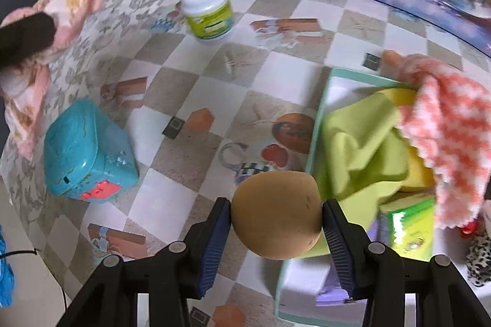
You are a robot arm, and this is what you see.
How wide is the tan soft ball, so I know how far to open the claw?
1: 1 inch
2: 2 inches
2
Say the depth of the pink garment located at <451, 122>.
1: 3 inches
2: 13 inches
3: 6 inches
3
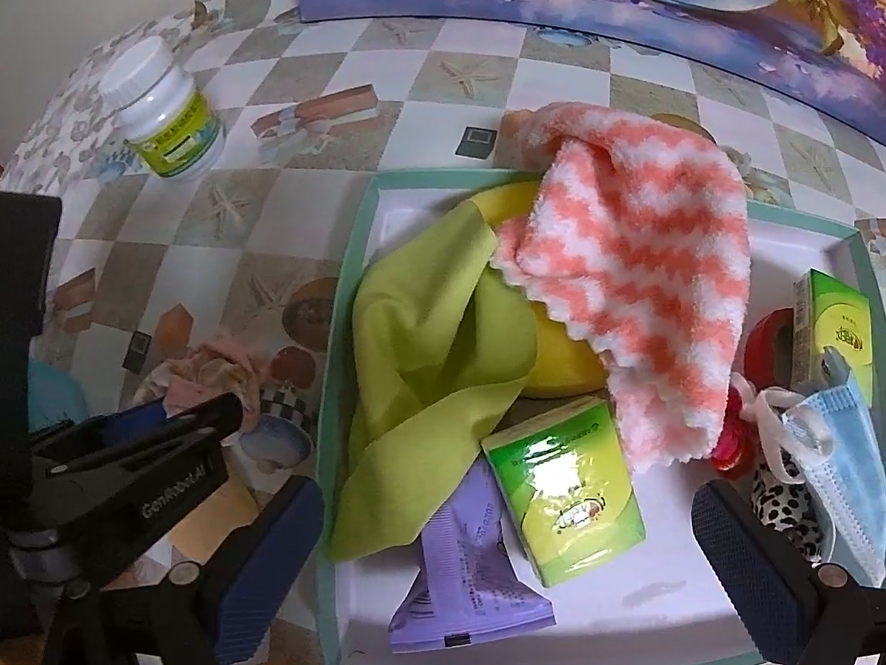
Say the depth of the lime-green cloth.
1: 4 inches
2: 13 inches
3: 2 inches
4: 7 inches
4
